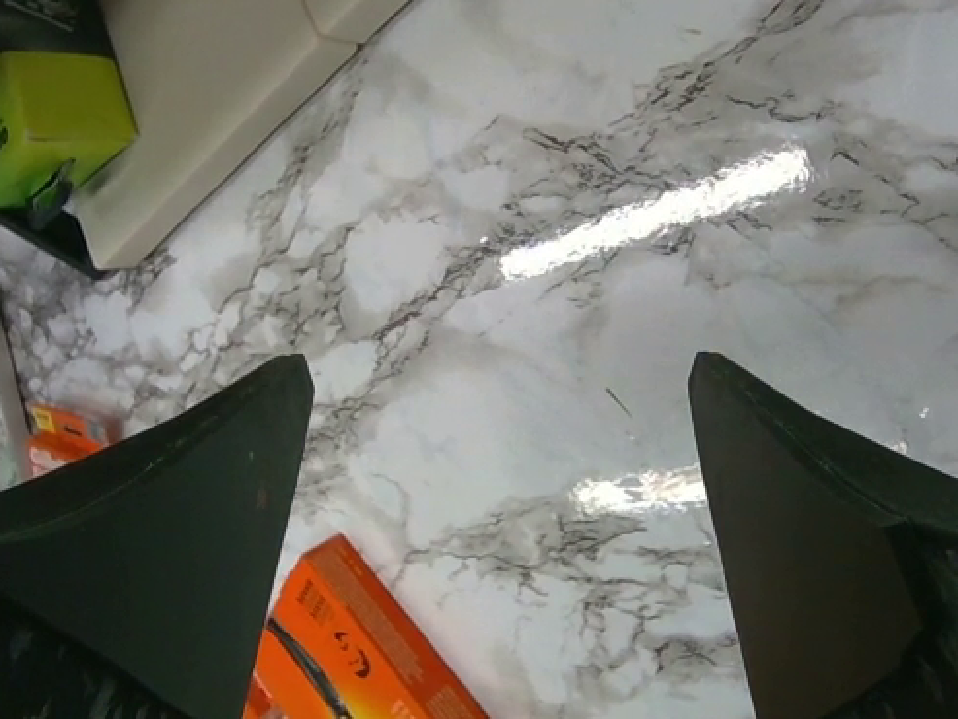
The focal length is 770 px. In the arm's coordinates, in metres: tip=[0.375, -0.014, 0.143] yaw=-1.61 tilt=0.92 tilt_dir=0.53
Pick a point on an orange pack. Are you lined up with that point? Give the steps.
Orange pack: at (348, 665)
Spot straight below the gripper: (733, 287)
Gap right in the image ≈ -0.179 m
Gap up in the image ≈ -0.198 m
Image right, in the arm's axes = (cos(yaw), sin(yaw)) = (cos(-1.61), sin(-1.61)) = (-0.039, -0.999)
Image up, in the arm's axes = (-sin(yaw), cos(yaw)) = (0.999, -0.039)
Move = gap right × image right + gap up × image up = -0.179 × (-0.039, -0.999) + (-0.198) × (0.999, -0.039) = (-0.191, 0.187) m
Goal = tip + move = (0.375, -0.014) + (-0.191, 0.187) = (0.184, 0.173) m
Distance to move = √((-0.191)² + 0.187²) = 0.267 m
Lined up (within 0.02 m)? 0.267 ≥ 0.02, so no
